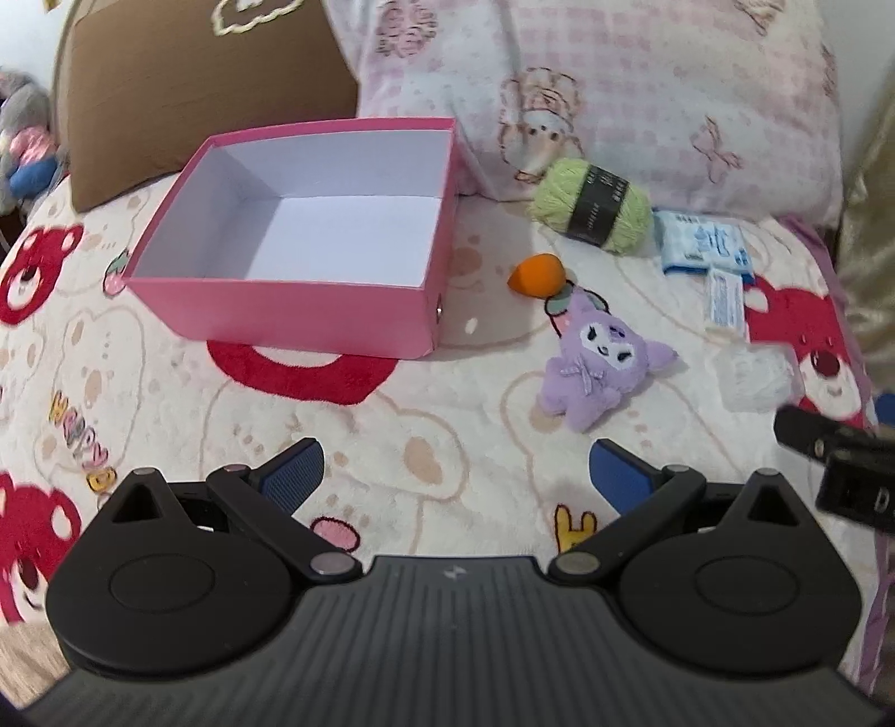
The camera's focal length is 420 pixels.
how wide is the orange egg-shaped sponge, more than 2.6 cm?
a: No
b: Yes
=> b
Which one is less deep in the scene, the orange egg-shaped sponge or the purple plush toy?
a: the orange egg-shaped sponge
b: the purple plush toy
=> b
